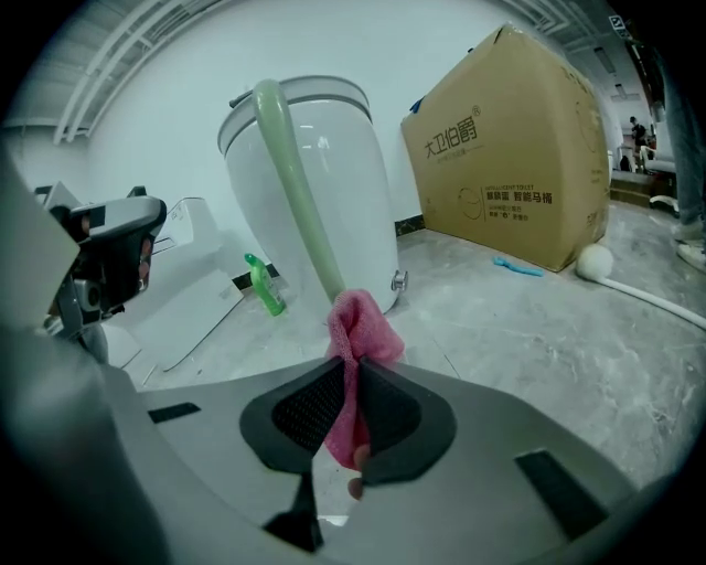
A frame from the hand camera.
- Compare the point at (377, 244) with the point at (412, 168): which one is closer to the camera?
- Between the point at (377, 244) and the point at (412, 168), the lens is nearest to the point at (377, 244).
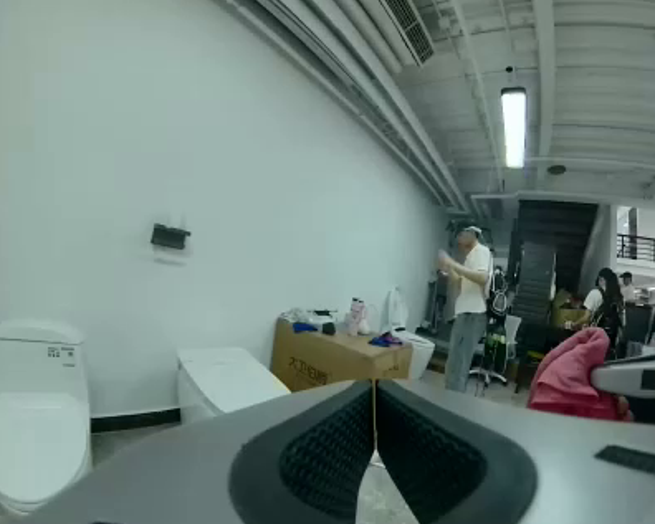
- Compare the point at (280, 169) with the point at (361, 262): which one is closer to the camera?
- Between the point at (280, 169) and the point at (361, 262), the lens is nearest to the point at (280, 169).
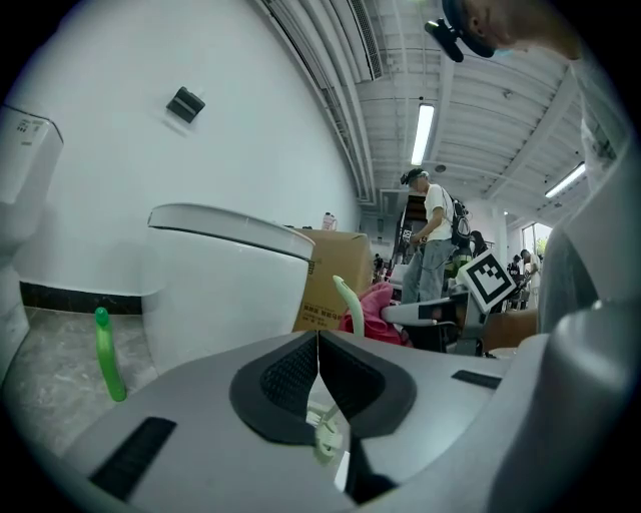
- Compare the point at (343, 393) with the point at (213, 280): which one is closer to the camera?
- Between the point at (343, 393) and the point at (213, 280), the lens is nearest to the point at (343, 393).
